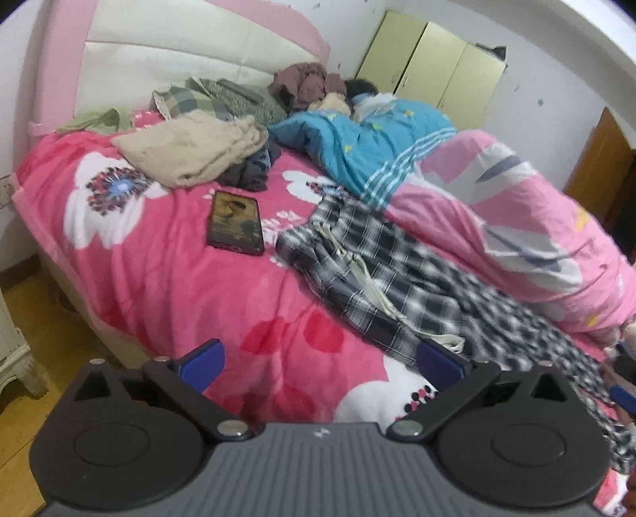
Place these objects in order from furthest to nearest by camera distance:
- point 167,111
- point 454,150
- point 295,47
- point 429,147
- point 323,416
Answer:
point 295,47 → point 429,147 → point 454,150 → point 167,111 → point 323,416

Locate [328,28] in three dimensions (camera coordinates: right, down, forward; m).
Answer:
(0.056, -1.455, 1.332)

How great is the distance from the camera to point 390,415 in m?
0.264

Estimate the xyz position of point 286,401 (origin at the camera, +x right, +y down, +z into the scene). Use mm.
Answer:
(-33, 128, 273)

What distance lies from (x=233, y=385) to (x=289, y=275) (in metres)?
0.148

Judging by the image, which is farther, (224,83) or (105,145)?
(224,83)

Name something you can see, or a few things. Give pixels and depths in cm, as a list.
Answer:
- bed (167, 302): 28.9 cm
- plaid pajama pants (381, 275): 44.0 cm

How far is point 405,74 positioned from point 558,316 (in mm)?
2041

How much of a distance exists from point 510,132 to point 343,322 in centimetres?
268.8

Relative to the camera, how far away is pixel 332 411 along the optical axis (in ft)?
0.878

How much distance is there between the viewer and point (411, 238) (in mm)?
622

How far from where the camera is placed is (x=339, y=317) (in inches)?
13.20

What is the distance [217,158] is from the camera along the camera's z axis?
0.451 meters

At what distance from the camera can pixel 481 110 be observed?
5.935ft

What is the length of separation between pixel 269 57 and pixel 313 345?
1229mm

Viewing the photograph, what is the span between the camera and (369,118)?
113.9cm

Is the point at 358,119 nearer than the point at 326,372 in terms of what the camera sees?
No

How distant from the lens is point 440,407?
0.220ft
